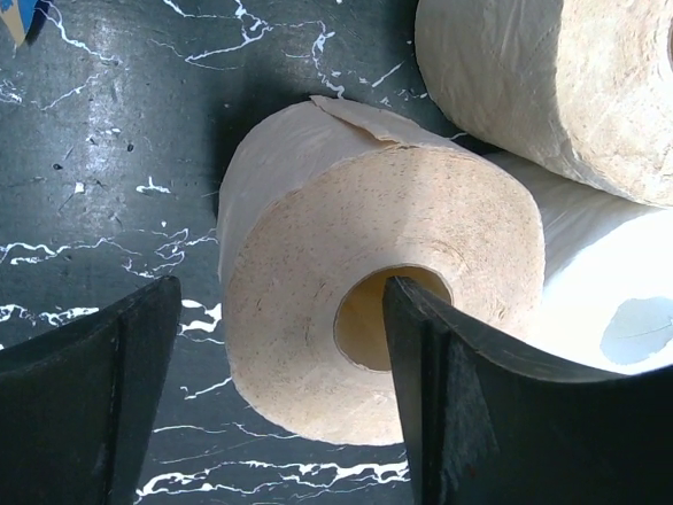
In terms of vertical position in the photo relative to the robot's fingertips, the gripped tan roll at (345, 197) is further up.
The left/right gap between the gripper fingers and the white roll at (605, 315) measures 12.1 centimetres right.
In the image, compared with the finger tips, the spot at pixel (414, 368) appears lower.
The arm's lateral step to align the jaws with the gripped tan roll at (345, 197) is 1.9 centimetres right.
